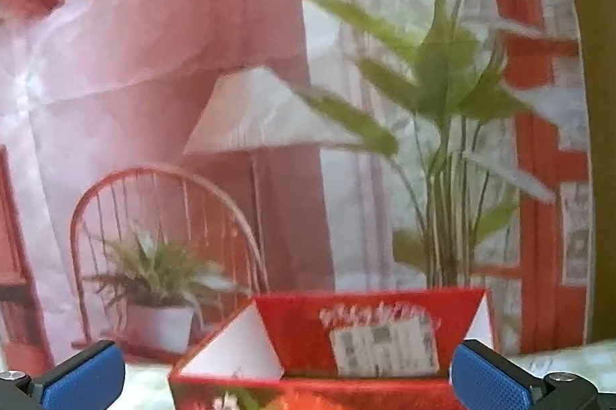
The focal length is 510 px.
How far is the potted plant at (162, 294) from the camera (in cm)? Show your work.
Actual size ~ 23.5 cm
Edges: (109, 240), (196, 328)
Size in the image = sqrt((196 - 109)**2 + (328 - 240)**2) = 124 px
Distance = focal length * actual size / size in the image = 510 * 23.5 / 124 = 96.7 cm
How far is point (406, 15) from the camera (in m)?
0.661
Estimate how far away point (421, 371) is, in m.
0.623
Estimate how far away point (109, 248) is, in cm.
92.8
